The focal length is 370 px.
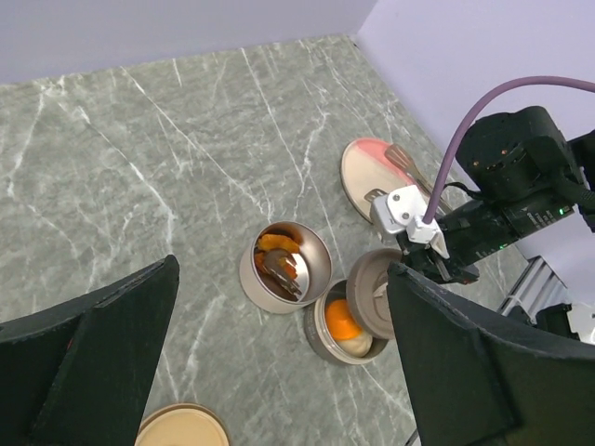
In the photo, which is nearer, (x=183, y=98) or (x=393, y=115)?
(x=183, y=98)

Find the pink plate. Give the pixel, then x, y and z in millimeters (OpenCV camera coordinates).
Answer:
[368,172], at (139, -102, 699)

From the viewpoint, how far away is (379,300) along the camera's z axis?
457 millimetres

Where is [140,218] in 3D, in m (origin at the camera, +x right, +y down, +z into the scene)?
(-0.204, -0.009, 0.477)

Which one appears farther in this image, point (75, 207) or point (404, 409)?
point (404, 409)

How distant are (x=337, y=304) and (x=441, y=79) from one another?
624mm

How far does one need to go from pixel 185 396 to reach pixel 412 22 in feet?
2.876

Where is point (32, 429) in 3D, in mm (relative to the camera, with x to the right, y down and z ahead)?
(-53, 41, 72)

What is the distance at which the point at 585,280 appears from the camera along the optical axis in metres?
0.796

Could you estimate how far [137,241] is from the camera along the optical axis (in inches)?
18.18

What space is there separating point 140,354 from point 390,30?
0.956 meters

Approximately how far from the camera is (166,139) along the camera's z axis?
545 millimetres

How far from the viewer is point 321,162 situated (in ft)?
2.184

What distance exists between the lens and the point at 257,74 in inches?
27.40

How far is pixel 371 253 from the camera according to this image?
472 mm

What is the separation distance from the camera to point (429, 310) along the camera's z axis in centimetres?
10.1

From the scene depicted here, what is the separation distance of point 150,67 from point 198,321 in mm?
420

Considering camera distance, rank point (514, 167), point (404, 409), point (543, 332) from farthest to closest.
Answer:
point (404, 409), point (514, 167), point (543, 332)

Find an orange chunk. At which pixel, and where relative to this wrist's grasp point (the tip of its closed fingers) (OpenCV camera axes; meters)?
(341, 319), offset (0.066, 0.107, 0.333)
